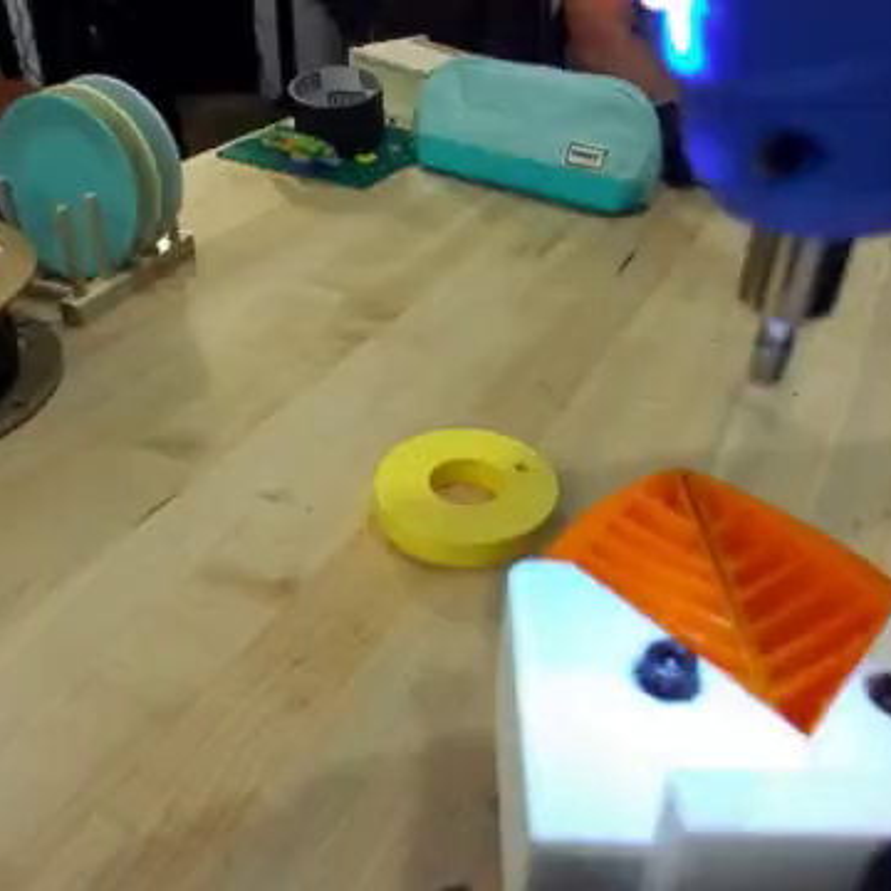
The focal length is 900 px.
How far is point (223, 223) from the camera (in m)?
0.710
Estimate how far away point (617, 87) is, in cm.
74.1
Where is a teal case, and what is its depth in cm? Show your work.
Location: (540, 132)
Endpoints: (416, 113), (658, 153)
Span in pixels = √((658 − 416)² + (153 − 113)²) = 245 px
Actual span ≈ 22.2 cm
Depth = focal length × actual span / span in pixels = 900 × 22.2 / 245 = 81.6 cm
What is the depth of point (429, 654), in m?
0.366
